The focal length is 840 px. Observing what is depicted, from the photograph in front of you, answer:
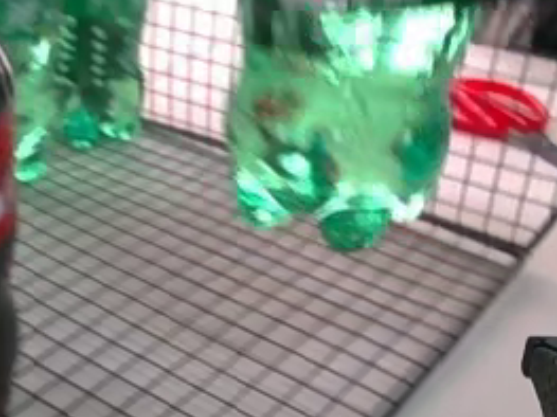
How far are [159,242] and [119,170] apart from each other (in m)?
0.074

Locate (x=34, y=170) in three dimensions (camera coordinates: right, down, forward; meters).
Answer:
(-0.114, -0.018, 0.382)

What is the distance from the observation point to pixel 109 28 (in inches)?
15.80

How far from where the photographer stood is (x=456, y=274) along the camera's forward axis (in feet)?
1.203

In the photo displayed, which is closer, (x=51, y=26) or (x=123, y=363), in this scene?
(x=123, y=363)

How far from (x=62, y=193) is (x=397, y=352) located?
0.552 feet

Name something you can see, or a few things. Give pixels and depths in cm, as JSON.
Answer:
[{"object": "bottle", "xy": [342, 30], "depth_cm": 19.6}]

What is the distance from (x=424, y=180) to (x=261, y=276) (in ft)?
0.418

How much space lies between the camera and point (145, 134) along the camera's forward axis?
45.3 cm

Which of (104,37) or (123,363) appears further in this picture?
(104,37)

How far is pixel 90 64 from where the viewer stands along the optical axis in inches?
15.94

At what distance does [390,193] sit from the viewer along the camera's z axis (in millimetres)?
222

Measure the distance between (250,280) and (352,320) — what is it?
1.71 inches

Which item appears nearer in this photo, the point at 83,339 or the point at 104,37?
the point at 83,339

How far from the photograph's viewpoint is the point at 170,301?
12.28 inches

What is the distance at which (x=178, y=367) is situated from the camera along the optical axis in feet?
0.914

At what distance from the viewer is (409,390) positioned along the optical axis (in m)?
0.286

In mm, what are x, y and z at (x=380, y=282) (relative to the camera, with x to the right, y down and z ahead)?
(40, 31, 350)
